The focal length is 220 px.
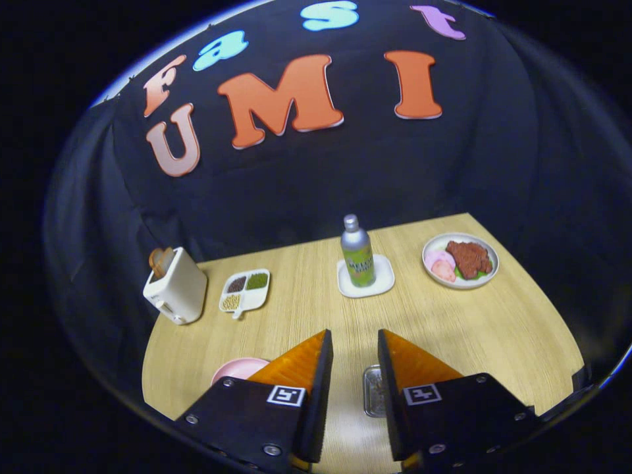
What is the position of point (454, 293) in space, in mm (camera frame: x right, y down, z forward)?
(304, 145, 394)

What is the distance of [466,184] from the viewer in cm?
61.9

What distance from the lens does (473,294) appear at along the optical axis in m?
0.370

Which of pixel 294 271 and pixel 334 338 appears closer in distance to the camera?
pixel 334 338

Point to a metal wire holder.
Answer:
[374, 391]

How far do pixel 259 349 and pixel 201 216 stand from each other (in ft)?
2.166

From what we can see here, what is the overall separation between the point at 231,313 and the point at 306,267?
274 millimetres

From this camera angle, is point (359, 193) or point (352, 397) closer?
point (352, 397)

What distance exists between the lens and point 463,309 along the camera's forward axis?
0.349 metres

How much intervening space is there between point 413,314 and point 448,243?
27.6 centimetres

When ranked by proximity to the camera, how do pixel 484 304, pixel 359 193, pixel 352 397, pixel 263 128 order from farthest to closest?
pixel 359 193 > pixel 263 128 > pixel 484 304 > pixel 352 397

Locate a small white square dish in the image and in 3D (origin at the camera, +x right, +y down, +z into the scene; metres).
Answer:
[382,276], at (0.163, 0.113, 0.507)

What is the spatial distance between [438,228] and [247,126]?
72.7 cm

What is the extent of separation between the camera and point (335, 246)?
696 millimetres

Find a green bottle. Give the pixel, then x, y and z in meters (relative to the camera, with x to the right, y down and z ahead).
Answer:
(357,253), at (0.085, 0.039, 0.432)

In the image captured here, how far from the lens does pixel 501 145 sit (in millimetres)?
489

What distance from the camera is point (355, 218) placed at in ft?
1.388

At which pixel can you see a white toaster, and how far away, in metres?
(175, 285), 0.488 metres

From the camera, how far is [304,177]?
26.88 inches

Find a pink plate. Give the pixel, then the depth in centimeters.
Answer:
(236, 368), 35.3 centimeters

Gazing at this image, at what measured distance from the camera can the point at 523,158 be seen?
485 mm

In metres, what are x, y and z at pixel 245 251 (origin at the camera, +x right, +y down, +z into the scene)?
(-0.311, 0.071, 0.915)

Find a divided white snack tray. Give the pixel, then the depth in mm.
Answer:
(245, 290), 591 mm
